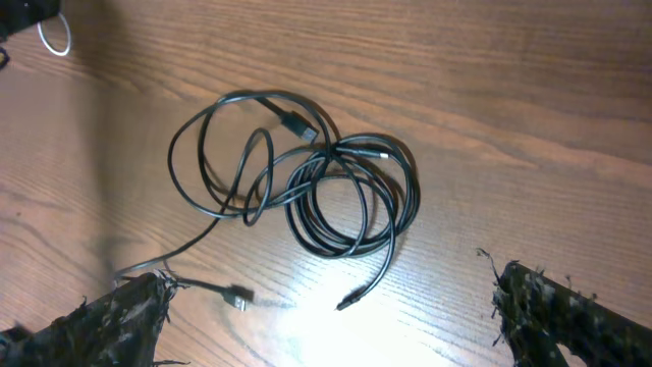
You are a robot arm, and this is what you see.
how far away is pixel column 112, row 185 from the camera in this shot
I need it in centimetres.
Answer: roughly 43.3 centimetres
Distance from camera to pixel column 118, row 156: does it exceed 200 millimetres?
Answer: yes
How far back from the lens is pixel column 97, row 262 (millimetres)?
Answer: roughly 440 millimetres
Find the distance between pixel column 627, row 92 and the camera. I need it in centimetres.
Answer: roughly 24.1 centimetres
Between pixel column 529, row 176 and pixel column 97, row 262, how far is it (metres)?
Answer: roughly 0.513 metres
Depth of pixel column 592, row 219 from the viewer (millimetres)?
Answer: roughly 246 millimetres
